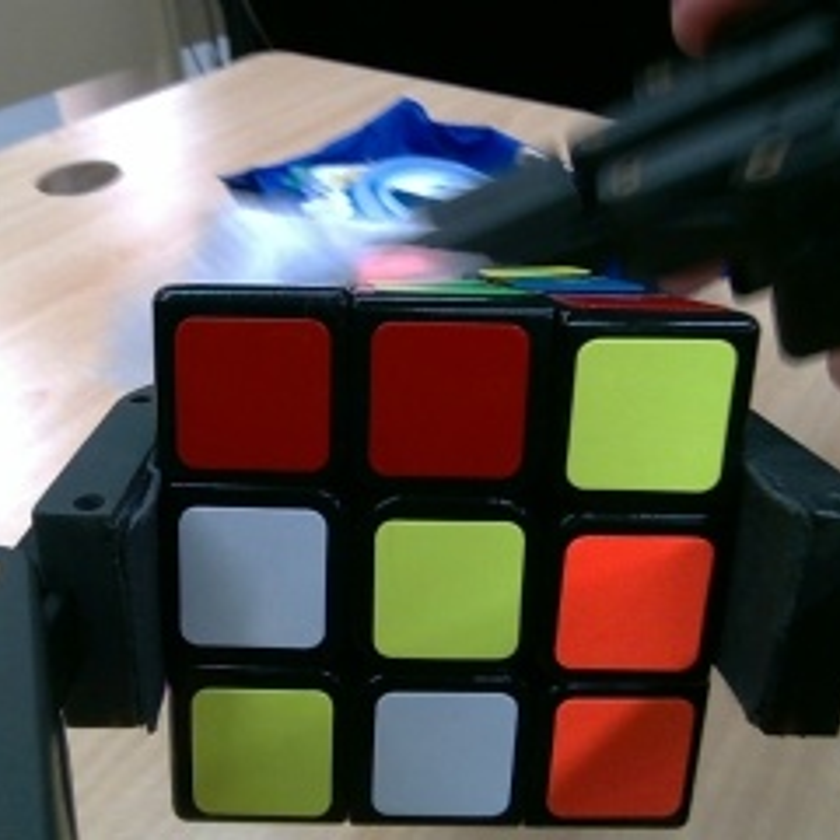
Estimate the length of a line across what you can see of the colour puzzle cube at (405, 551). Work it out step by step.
Actual size ~ 5.9 cm
Edge pixels: (162, 551), (722, 551)
Size in pixels = 722 - 162 = 560 px
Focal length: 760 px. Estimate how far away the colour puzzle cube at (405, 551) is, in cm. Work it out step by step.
Depth = focal length * actual size / size in pixels = 760 * 5.9 / 560 = 8.0 cm
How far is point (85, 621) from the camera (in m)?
0.07
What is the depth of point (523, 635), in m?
0.08
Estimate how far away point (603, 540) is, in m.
0.08
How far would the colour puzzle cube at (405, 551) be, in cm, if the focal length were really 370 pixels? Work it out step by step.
Depth = focal length * actual size / size in pixels = 370 * 5.9 / 560 = 3.9 cm
